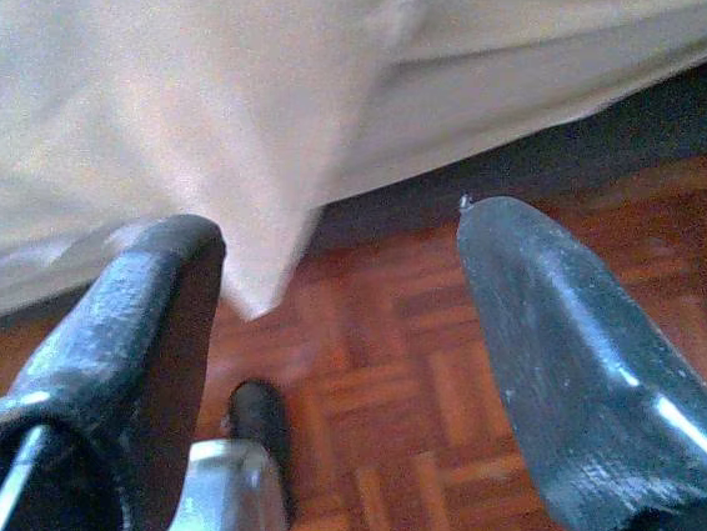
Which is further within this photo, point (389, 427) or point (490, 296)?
point (389, 427)

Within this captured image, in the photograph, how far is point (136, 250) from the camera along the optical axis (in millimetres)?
72

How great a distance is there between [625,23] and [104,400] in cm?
32.7

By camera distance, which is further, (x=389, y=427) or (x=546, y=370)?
(x=389, y=427)

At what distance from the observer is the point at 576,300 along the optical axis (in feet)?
0.209

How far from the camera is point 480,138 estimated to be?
1.221 feet

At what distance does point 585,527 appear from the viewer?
0.063 metres

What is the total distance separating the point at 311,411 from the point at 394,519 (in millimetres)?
187

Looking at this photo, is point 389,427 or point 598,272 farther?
point 389,427

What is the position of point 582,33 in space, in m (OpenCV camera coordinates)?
(0.129, -0.131, 0.283)

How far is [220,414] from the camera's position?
686 mm

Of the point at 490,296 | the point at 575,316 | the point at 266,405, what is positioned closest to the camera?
the point at 575,316

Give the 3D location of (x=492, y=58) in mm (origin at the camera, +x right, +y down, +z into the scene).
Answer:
(78, -117, 283)

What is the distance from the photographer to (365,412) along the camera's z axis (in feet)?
2.243

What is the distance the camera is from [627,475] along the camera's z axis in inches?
2.29

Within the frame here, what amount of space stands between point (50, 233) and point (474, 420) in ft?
1.897

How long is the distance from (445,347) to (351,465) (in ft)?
0.672

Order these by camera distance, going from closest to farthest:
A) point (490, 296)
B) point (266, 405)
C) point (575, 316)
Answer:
point (575, 316), point (490, 296), point (266, 405)

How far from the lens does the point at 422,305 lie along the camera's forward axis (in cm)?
68.5

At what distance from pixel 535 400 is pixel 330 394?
0.635 metres

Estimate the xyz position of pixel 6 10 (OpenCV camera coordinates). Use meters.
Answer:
(-0.112, -0.082, 0.156)

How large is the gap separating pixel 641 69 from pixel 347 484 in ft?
1.923

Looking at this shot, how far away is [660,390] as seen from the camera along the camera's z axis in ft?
0.181
